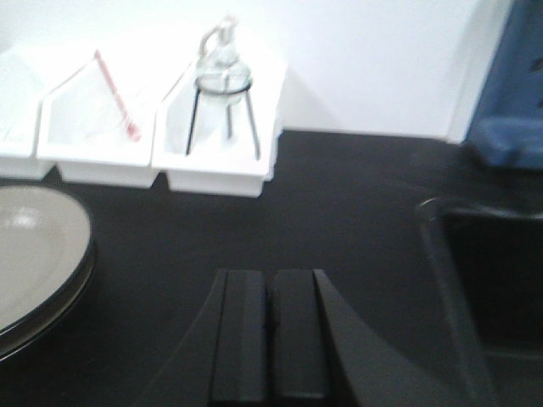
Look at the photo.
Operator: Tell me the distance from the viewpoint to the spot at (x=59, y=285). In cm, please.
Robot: 37.2 centimetres
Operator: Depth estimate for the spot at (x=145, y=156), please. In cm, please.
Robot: 55.5 centimetres
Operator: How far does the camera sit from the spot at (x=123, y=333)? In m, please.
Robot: 0.415 metres
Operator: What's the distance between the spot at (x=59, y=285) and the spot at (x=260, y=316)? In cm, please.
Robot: 33.8 centimetres
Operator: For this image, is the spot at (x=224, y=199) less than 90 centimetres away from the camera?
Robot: yes
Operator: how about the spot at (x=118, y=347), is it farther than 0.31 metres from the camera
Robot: yes
